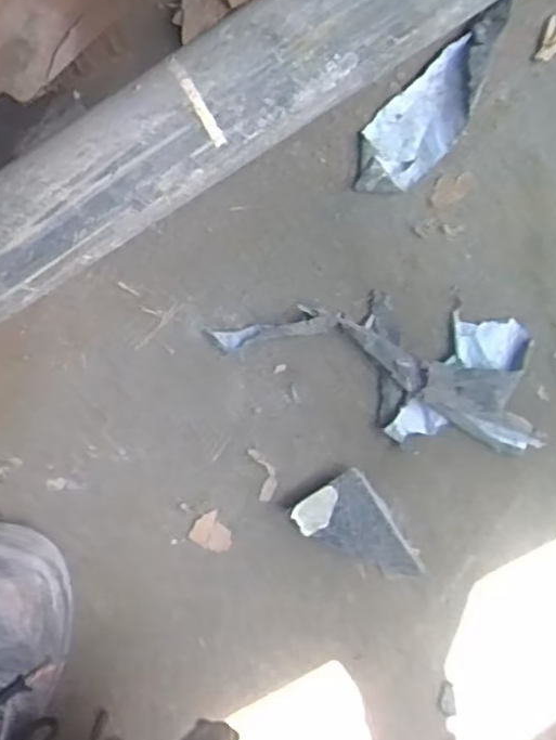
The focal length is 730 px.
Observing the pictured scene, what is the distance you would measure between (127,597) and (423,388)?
263 millimetres

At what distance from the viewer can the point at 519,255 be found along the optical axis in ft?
1.619

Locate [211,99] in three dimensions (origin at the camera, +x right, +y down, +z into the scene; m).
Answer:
(-0.023, -0.096, 0.259)

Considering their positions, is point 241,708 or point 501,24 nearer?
point 501,24

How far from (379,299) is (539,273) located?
0.357 ft

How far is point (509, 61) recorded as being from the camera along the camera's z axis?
0.479 m

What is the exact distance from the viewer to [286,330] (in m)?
0.494

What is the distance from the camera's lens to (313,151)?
481 millimetres

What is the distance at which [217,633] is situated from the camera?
1.770 ft

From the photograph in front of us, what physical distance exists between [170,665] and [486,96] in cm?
45.8

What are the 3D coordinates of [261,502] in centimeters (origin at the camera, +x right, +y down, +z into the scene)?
(-1.2, 9.4, 52.2)

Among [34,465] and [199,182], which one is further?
[34,465]

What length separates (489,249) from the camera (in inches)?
19.48

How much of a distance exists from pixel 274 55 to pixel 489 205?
0.275 m

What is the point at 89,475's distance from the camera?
1.719 ft

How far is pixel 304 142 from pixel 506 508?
288 mm

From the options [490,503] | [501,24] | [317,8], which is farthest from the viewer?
[490,503]

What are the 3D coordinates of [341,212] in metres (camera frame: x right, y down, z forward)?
(0.043, -0.105, 0.490)

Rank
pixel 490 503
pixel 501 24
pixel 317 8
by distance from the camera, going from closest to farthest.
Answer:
pixel 317 8, pixel 501 24, pixel 490 503

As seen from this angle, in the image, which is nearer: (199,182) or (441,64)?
(199,182)

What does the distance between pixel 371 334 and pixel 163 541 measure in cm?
21.1

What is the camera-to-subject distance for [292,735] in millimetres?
559

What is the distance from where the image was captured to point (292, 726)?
0.555 meters
